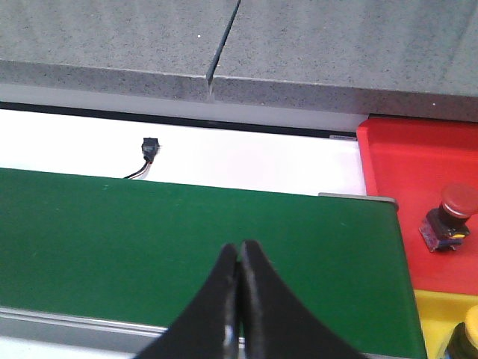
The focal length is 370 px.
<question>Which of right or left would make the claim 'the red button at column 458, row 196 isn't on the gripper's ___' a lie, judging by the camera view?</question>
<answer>right</answer>
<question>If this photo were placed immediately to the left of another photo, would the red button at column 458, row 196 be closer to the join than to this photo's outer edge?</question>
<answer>yes</answer>
